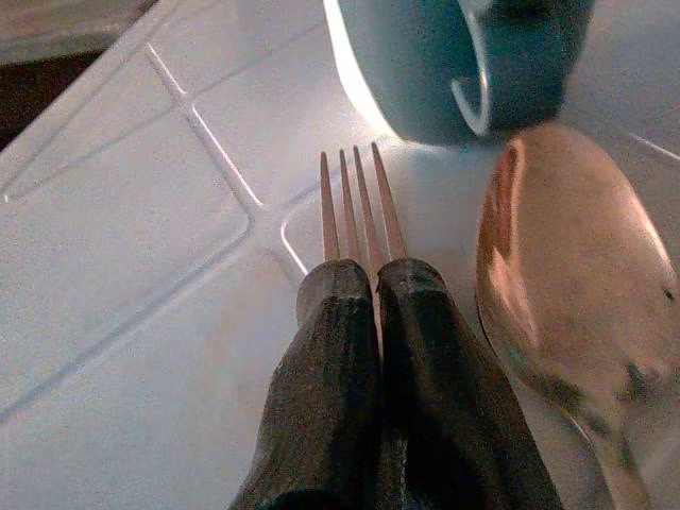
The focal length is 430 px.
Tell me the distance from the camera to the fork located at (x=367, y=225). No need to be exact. 5 inches
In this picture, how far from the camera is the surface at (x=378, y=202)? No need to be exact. 5 inches
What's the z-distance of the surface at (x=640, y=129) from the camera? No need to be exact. 5 inches
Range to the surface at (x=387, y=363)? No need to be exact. 3 inches
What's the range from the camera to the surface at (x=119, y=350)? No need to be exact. 5 inches
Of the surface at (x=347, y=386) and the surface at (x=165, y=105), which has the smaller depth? The surface at (x=347, y=386)
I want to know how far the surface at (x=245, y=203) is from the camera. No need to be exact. 5 inches
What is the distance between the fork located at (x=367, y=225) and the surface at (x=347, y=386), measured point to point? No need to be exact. 3 inches
